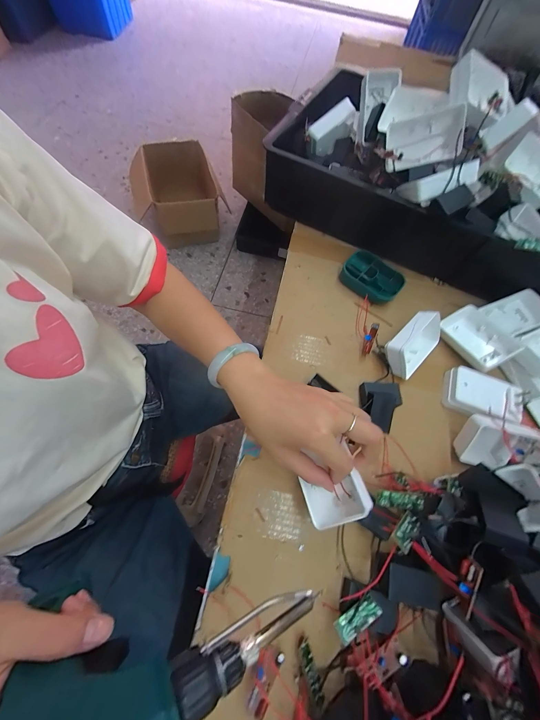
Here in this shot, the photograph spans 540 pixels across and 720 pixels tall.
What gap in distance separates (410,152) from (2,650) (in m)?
0.621

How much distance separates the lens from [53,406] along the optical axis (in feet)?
0.681

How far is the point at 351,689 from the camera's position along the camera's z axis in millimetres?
237

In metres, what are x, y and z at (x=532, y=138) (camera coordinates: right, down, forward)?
(0.361, -0.304, 0.367)

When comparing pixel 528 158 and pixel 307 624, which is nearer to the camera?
pixel 307 624

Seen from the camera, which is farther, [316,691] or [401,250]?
[401,250]

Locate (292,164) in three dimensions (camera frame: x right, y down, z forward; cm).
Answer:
(3.4, -29.3, 40.0)

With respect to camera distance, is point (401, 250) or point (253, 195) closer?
point (401, 250)

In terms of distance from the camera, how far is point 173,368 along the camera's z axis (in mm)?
519

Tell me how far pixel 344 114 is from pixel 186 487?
1.117m

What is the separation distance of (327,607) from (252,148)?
140.0cm

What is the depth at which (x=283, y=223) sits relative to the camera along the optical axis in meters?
1.384

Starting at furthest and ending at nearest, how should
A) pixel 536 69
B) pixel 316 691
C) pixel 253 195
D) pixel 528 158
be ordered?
1. pixel 253 195
2. pixel 536 69
3. pixel 528 158
4. pixel 316 691

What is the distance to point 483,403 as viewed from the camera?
0.338 meters

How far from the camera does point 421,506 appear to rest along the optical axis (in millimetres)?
270

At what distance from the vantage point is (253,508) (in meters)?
0.290

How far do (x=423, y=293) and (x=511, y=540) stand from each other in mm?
352

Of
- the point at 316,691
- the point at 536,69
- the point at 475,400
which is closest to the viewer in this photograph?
the point at 316,691

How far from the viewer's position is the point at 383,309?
1.389ft

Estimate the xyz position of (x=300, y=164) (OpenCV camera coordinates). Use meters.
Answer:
(0.045, -0.288, 0.394)

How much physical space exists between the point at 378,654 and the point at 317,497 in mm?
135

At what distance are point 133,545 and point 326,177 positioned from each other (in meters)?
0.600

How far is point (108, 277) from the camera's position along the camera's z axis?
267 mm
